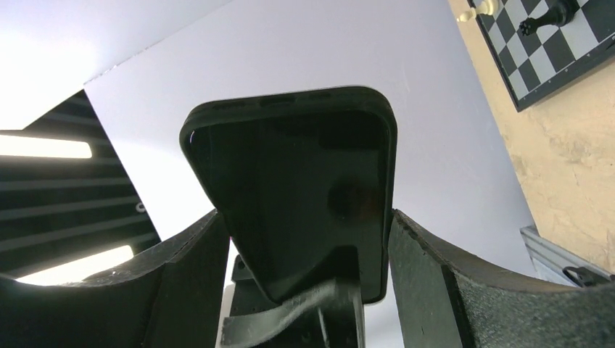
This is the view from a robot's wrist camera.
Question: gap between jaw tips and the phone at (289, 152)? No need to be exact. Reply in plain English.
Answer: 2 inches, roughly.

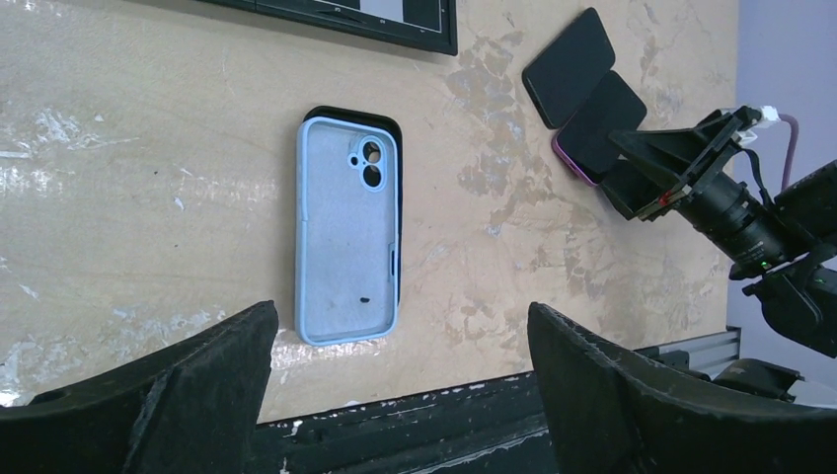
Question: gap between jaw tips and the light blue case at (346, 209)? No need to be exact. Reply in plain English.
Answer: 6 inches, roughly.

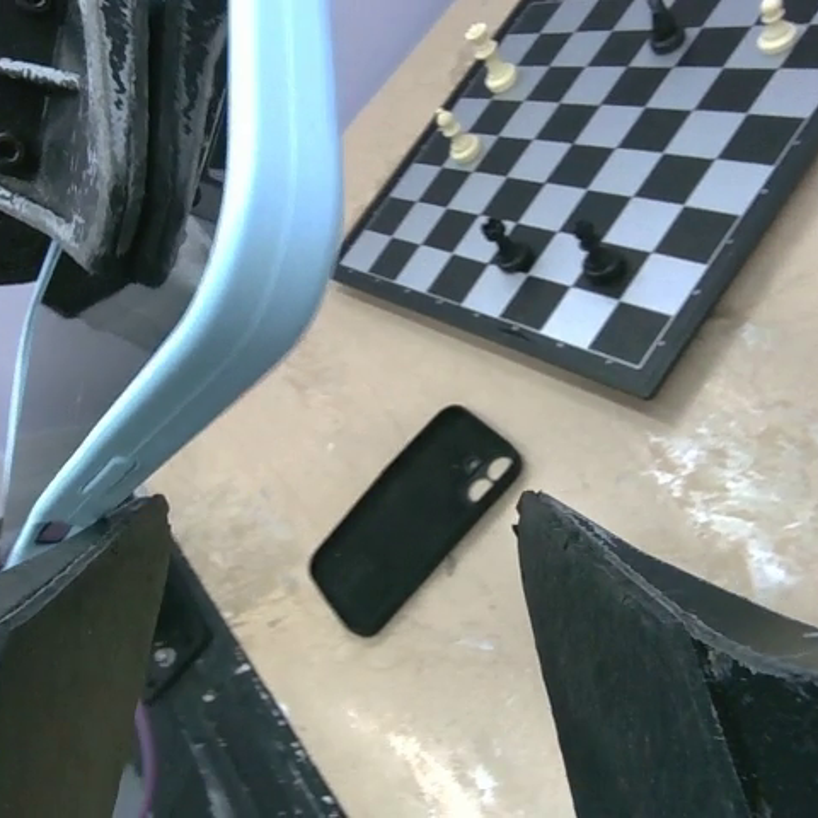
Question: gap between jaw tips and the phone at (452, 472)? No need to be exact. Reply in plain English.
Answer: 13 inches, roughly.

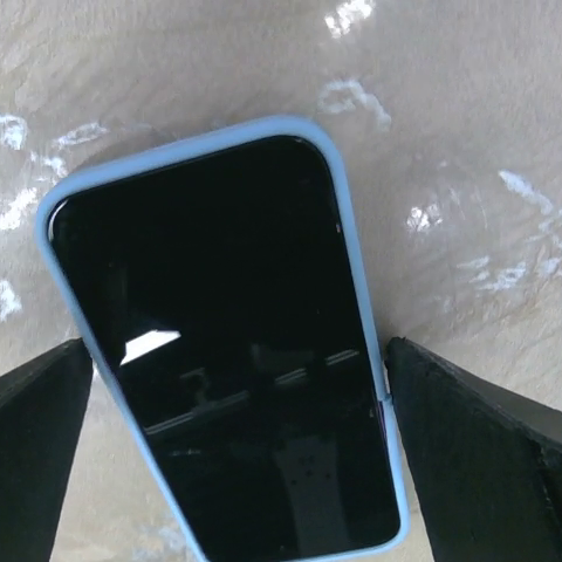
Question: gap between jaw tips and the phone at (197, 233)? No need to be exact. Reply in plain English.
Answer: 2 inches, roughly.

